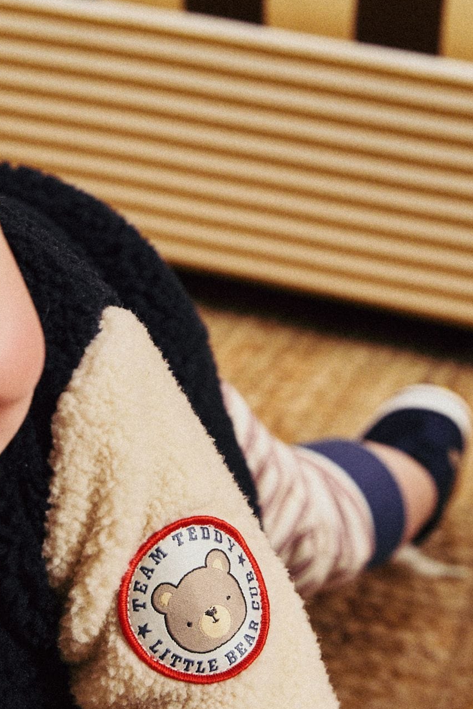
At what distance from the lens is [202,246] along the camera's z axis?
1044 millimetres

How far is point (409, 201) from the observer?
3.15 ft

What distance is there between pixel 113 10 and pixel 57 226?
41cm

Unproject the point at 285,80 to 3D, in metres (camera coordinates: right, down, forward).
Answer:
(0.04, -0.20, 0.94)

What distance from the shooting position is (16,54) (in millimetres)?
999

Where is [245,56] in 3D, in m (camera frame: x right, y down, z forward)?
(0.01, -0.22, 0.94)

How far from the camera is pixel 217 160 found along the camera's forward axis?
99cm

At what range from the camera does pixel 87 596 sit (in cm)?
47

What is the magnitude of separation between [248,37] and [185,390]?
422 millimetres

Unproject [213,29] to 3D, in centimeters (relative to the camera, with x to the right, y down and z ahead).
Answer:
(-2, -24, 93)

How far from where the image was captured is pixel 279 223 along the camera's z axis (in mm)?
1010

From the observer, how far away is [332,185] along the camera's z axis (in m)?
0.97

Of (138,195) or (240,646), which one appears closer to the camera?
(240,646)

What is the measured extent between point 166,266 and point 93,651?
21 centimetres

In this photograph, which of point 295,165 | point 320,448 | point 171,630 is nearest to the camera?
point 171,630

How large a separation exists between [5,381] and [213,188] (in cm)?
62

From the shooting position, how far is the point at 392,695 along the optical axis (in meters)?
0.70

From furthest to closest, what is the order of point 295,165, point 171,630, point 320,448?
point 295,165
point 320,448
point 171,630

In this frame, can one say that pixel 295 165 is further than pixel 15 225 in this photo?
Yes

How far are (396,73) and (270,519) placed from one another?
1.21ft

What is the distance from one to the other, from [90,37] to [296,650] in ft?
1.99

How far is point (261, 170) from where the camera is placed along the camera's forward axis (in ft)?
3.24
